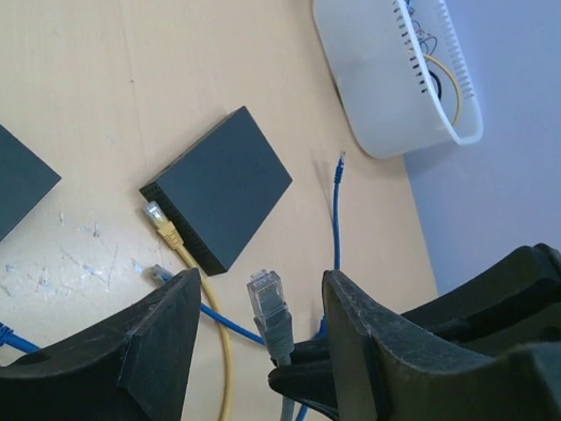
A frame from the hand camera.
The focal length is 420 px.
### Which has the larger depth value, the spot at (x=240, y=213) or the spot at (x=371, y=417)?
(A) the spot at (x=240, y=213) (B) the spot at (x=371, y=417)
A

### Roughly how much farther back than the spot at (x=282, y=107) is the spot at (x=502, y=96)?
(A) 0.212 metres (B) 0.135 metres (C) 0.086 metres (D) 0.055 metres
A

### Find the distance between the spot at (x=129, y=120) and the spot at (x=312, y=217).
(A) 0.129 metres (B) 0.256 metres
B

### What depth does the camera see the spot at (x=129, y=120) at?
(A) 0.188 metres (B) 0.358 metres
B

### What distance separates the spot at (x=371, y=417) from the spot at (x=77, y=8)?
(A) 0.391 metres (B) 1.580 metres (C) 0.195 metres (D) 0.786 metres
A

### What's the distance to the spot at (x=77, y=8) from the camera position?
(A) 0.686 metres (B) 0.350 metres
B

